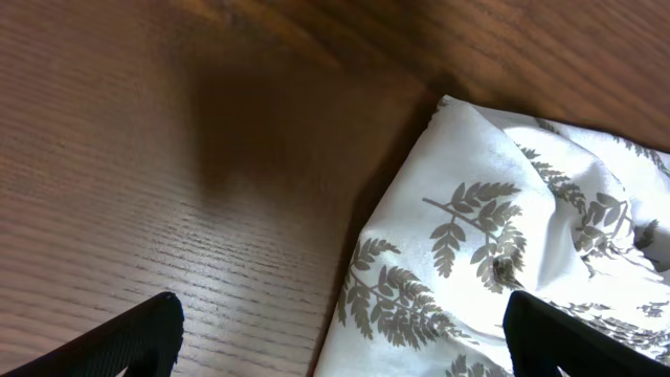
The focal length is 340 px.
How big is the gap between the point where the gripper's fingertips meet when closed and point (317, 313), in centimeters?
10.4

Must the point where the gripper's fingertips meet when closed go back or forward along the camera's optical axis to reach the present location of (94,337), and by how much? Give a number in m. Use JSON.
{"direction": "back", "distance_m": 0.025}

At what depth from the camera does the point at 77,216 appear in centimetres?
16.0

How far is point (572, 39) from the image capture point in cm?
20.3

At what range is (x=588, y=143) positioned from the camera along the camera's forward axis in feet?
0.664

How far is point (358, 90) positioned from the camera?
0.592 feet

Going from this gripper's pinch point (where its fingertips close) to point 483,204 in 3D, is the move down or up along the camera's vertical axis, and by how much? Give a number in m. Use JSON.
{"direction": "up", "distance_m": 0.027}

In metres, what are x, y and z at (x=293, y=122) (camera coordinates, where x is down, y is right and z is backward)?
(-0.035, -0.022, -0.176)

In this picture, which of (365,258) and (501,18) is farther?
(501,18)

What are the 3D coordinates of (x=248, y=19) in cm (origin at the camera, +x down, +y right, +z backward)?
(-8.3, -4.3, -16.5)

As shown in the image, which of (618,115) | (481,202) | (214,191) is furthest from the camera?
(618,115)

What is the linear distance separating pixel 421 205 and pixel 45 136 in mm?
174

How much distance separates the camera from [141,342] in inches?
3.18

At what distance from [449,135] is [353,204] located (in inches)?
2.44

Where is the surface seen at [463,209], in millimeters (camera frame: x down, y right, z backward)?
(9, 56, -152)

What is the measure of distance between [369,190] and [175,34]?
0.123 m

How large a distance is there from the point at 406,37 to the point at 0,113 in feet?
0.640

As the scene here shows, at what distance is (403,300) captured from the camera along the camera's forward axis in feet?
0.526

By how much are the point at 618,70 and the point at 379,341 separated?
223mm

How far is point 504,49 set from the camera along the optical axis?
0.195m

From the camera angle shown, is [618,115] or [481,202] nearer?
[481,202]

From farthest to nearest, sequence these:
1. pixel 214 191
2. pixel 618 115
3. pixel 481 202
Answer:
pixel 618 115
pixel 214 191
pixel 481 202

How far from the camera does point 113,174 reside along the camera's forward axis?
16.1cm

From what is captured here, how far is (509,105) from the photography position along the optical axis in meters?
0.200

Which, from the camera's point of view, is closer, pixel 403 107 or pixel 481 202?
pixel 481 202

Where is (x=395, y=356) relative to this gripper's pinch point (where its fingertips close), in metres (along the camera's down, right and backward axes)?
(0.048, 0.029, -0.070)
